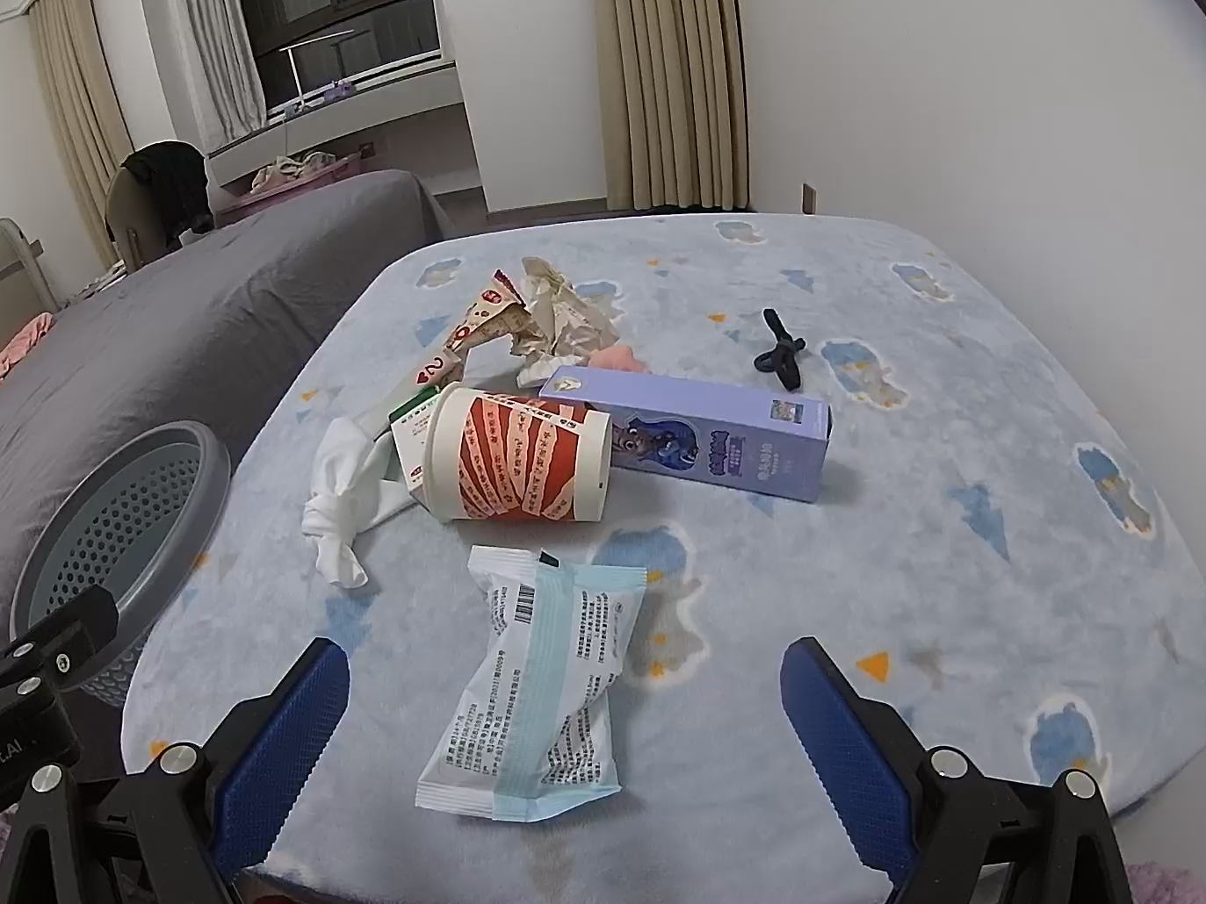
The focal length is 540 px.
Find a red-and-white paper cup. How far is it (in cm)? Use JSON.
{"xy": [501, 458], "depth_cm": 24.2}
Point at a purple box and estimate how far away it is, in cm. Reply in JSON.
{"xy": [672, 426], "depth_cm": 26.6}
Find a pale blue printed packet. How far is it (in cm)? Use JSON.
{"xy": [525, 747], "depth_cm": 17.5}
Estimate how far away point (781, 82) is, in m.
1.083
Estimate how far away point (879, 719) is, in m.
0.078
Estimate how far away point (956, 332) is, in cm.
36.3
